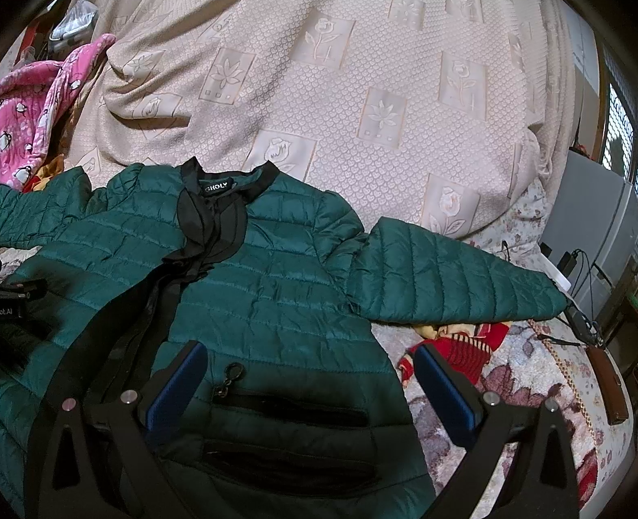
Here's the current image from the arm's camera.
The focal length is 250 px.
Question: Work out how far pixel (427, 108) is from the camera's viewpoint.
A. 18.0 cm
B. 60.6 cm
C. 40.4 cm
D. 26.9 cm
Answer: C.

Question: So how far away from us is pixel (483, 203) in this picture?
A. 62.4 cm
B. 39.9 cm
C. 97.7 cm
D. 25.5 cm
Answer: B.

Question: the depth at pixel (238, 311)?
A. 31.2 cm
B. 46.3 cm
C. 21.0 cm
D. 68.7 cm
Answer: C.

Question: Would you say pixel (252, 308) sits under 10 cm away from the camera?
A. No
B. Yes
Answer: A.

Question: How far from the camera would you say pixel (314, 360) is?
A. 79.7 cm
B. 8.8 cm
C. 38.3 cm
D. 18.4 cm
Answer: D.

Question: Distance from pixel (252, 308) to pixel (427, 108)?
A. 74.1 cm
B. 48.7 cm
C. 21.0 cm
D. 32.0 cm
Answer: B.

